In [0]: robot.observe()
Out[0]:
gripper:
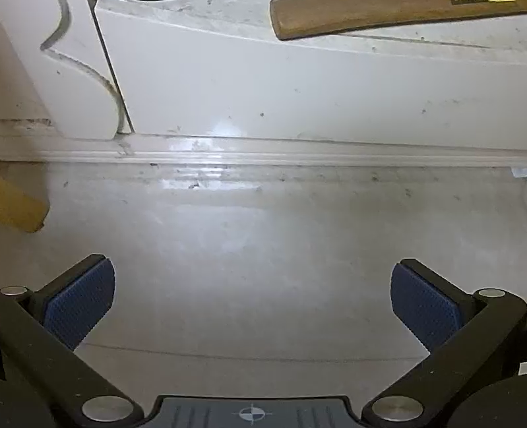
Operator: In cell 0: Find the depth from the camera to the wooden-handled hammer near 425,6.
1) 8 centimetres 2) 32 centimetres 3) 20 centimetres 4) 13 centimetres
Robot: 2) 32 centimetres
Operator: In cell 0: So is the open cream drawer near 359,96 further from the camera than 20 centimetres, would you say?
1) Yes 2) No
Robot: 1) Yes
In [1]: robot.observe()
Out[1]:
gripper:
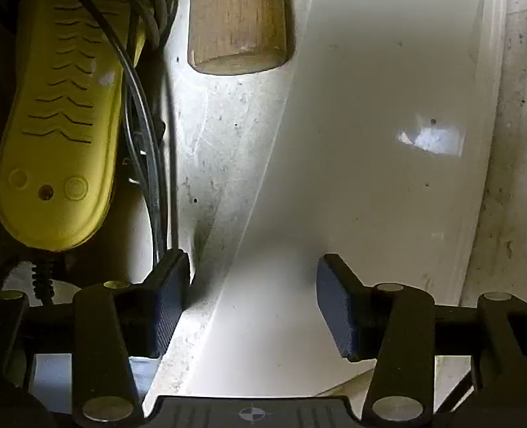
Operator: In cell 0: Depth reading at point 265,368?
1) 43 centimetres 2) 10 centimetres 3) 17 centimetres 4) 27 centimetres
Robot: 1) 43 centimetres
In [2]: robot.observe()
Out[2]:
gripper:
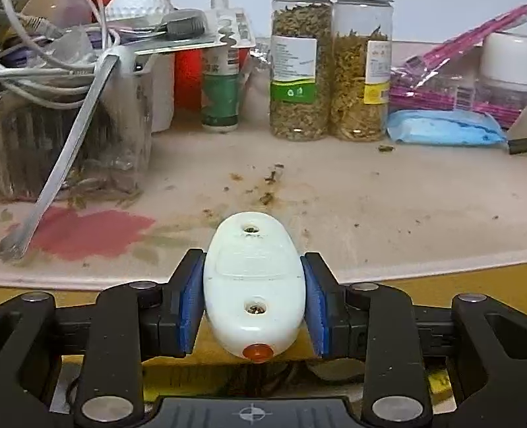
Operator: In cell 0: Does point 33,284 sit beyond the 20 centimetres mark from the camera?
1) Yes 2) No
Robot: 1) Yes
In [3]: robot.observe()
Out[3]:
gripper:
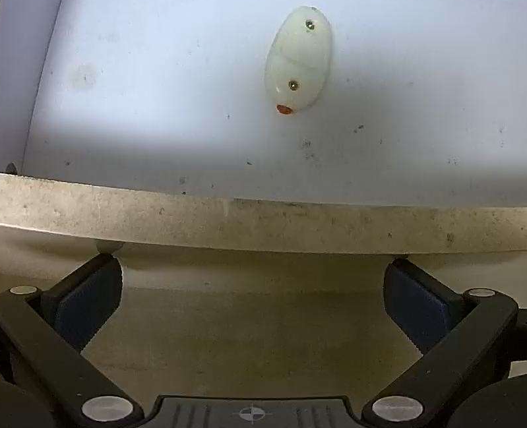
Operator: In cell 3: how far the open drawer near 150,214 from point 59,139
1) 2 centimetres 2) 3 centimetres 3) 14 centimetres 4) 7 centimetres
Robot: 3) 14 centimetres
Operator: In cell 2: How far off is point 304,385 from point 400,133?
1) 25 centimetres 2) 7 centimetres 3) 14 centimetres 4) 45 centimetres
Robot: 1) 25 centimetres
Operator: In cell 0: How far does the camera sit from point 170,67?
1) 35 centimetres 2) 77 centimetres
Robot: 1) 35 centimetres
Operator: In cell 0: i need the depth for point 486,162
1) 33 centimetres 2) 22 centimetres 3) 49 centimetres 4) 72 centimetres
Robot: 3) 49 centimetres
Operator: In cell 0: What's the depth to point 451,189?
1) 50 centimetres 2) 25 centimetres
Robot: 1) 50 centimetres
